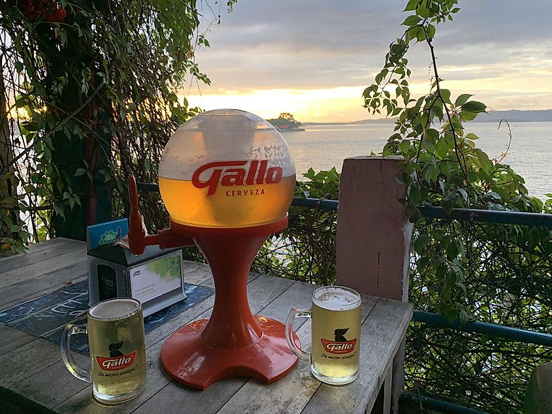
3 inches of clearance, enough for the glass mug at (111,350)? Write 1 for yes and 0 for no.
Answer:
0
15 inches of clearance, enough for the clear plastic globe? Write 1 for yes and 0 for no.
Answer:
1
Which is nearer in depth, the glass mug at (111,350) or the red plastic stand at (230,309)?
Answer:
The glass mug.
